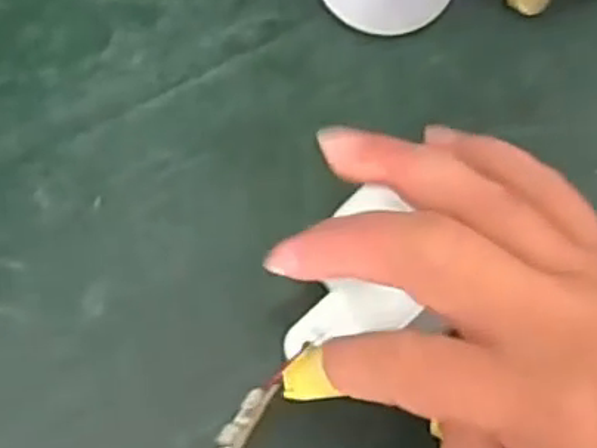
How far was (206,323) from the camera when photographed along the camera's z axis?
12.31 inches

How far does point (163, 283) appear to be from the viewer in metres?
0.32

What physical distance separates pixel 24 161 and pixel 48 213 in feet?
0.07

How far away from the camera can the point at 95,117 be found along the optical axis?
330mm

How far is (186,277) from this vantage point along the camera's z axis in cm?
31.7

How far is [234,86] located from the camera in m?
0.34

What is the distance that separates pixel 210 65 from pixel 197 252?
76 millimetres

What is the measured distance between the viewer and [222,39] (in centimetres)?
34.0

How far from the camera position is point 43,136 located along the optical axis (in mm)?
328

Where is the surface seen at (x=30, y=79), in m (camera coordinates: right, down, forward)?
(-0.105, -0.056, 0.334)

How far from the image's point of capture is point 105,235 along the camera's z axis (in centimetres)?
31.9

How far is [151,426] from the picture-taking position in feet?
1.00

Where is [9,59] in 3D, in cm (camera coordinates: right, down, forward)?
(-11.4, -6.3, 33.5)

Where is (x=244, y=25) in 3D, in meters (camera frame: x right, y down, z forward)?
(-0.022, -0.078, 0.341)
